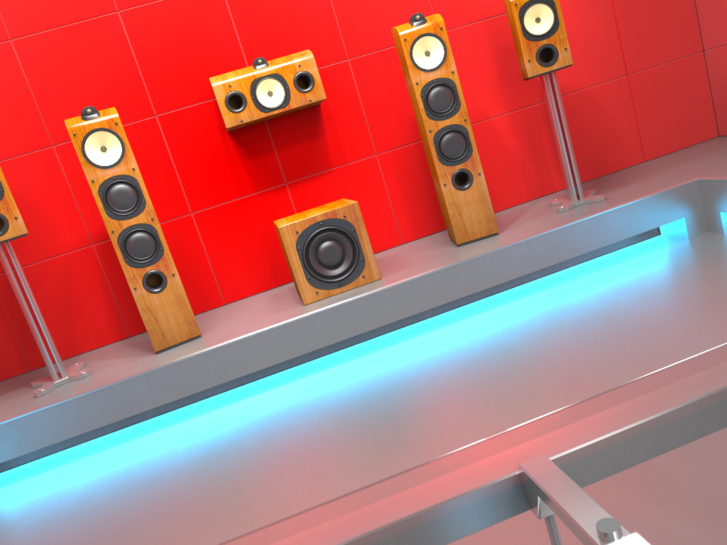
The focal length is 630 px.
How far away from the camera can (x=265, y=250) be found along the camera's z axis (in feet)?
10.7

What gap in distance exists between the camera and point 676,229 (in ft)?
9.57

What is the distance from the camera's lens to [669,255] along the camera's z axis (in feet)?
8.91

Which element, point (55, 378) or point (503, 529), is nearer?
point (503, 529)

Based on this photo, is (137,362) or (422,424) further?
(137,362)

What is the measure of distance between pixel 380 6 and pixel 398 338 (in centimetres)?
171

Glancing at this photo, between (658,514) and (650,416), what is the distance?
8 centimetres

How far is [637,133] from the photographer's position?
11.8 ft

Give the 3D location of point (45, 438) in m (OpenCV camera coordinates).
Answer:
(-1.23, 0.64, 2.43)

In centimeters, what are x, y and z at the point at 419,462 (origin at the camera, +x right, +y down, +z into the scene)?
(15, 51, 170)

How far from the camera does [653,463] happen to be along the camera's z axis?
0.97ft

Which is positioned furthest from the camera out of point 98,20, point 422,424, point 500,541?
point 98,20

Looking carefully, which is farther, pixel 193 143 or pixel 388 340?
pixel 193 143

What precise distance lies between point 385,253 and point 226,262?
83cm

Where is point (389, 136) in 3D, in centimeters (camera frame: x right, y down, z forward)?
(14, -71, 331)

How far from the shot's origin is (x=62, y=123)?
2993mm

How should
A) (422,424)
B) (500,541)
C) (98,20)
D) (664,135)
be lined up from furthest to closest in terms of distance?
(664,135) > (98,20) > (422,424) > (500,541)

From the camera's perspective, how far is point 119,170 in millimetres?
2564

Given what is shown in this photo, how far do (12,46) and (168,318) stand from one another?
58.3 inches

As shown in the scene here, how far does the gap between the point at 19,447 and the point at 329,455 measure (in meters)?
1.33

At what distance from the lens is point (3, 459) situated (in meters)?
2.41

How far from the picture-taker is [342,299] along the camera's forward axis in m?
2.65

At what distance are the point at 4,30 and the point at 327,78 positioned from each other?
150 centimetres
